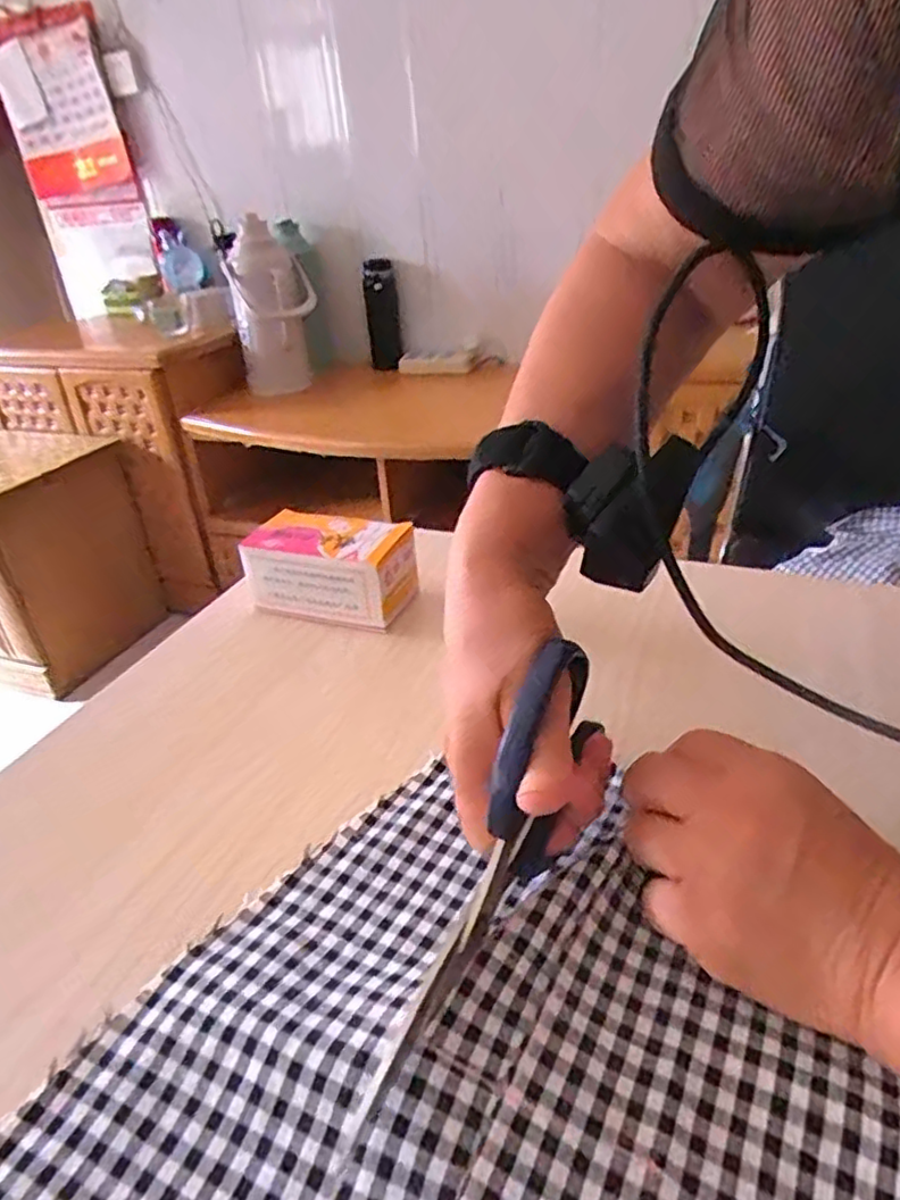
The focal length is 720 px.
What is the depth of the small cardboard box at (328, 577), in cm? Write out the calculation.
Opposite edges: (240, 561), (417, 579)
Real size ~ 12.5 cm
Size in pixels = sqrt((417 - 240)**2 + (579 - 561)**2) = 178 px
Depth = focal length * real size / size in pixels = 720 * 12.5 / 178 = 50.6 cm
